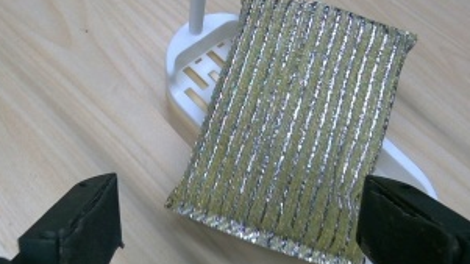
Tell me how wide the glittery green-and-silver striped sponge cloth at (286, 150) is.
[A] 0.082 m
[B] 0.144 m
[A]
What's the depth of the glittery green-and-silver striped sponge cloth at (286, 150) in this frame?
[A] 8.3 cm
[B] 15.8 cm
[B]
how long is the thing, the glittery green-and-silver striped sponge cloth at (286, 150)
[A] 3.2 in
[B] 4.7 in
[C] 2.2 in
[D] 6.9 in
[B]
